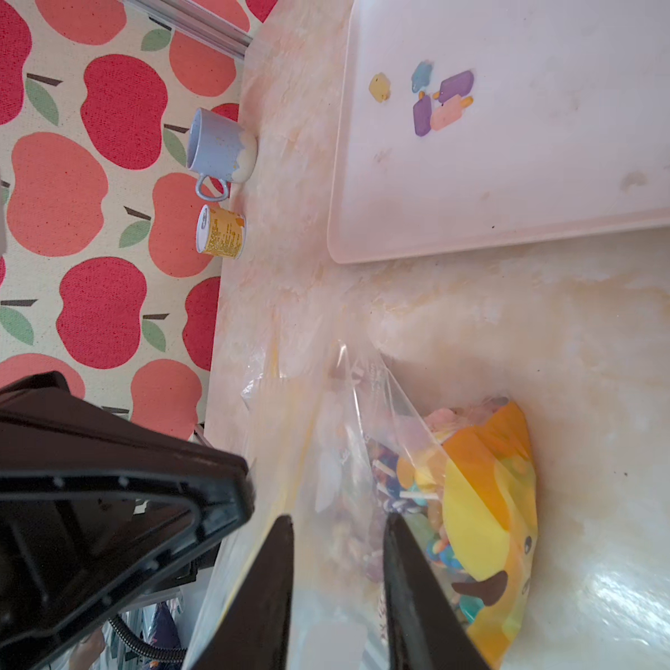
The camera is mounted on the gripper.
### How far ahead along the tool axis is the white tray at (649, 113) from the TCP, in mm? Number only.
135

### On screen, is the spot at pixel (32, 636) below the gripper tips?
yes

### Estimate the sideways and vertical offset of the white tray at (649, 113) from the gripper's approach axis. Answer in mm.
right by 146, up by 92

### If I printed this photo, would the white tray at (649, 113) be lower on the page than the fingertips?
no

